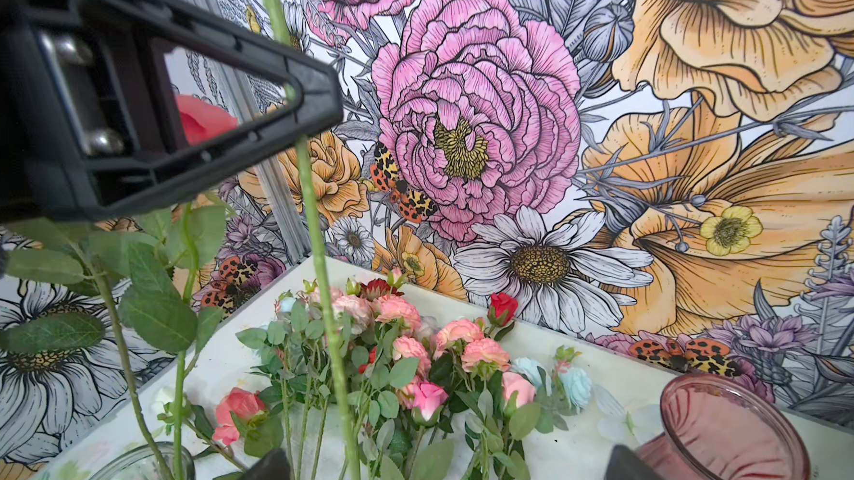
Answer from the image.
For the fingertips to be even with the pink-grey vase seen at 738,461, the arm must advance 11 cm.
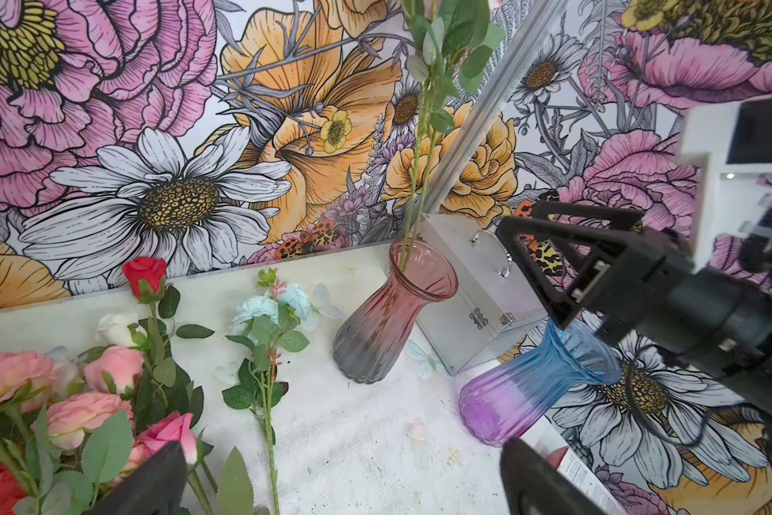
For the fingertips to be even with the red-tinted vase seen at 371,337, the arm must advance 32 cm.
